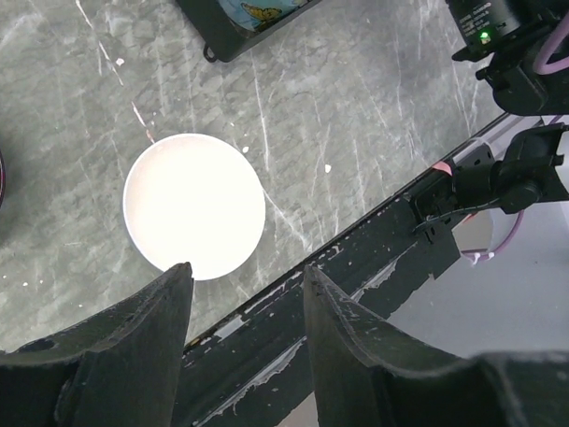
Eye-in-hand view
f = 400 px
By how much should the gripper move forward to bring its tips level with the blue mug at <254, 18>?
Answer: 12.4 in
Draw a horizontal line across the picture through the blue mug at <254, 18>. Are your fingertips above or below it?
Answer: below
